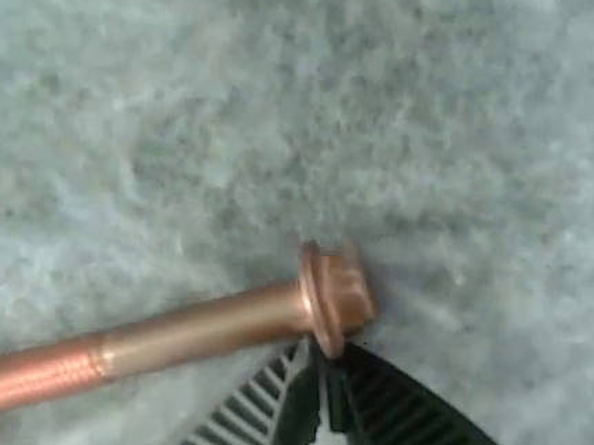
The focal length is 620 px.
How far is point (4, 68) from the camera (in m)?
0.106
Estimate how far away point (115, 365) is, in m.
0.116
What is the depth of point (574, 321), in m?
0.126
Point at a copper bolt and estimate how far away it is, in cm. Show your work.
Position in the image: (328, 302)
Edge pixels: (46, 400), (367, 283)
Apparent span = √((367 − 46)² + (400 − 283)²) = 342 px
Actual span ≈ 6.6 cm
Depth = focal length × actual span / apparent span = 620 × 6.6 / 342 = 12.0 cm
